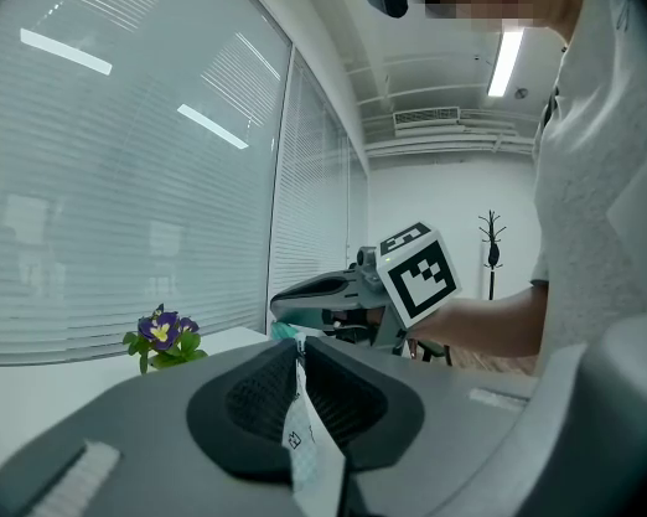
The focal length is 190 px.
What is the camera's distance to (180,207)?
15.22 inches

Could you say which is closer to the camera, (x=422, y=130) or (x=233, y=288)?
(x=233, y=288)

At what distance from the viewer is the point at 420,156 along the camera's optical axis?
2.62 meters

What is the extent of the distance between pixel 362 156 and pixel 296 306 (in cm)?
267.1

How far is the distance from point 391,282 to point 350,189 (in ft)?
5.88

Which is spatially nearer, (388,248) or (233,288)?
(388,248)

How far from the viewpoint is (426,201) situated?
8.466ft

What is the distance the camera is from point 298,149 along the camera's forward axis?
2.872 feet

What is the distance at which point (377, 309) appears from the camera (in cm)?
17.2

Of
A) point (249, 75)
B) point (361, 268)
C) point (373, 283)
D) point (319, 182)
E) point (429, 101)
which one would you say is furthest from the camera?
point (429, 101)

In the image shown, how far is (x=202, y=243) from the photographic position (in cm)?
46.1

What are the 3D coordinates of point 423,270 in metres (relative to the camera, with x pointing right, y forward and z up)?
(0.084, 0.150, -0.011)

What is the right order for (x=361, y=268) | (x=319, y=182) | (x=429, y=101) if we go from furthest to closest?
(x=429, y=101) > (x=319, y=182) > (x=361, y=268)

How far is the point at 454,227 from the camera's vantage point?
246.5 centimetres

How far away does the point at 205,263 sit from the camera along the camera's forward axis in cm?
47.2

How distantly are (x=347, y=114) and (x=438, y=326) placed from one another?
7.286 feet

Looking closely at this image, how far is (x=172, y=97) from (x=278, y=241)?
0.62 meters

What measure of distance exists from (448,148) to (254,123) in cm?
273.4

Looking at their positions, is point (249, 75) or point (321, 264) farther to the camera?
point (321, 264)

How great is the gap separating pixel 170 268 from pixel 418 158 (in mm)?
3384

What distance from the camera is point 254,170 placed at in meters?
0.62

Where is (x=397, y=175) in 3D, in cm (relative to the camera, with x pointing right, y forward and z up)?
(118.6, 271.8, 129.0)

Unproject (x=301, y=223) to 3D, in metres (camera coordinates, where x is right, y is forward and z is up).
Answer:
(-0.111, 0.951, 0.181)
